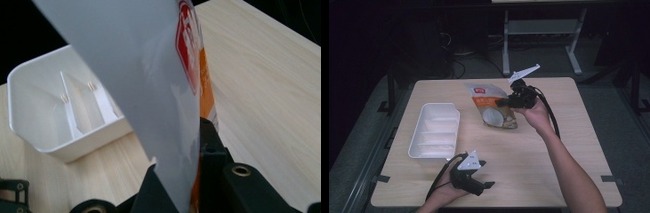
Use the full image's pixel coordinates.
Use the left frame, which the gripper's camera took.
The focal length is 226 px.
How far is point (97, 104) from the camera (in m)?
0.383
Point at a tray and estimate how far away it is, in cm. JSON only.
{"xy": [52, 112], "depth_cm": 37.8}
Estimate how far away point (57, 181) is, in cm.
31.4
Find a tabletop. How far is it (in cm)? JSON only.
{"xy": [284, 96], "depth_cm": 33.9}
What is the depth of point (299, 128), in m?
0.304
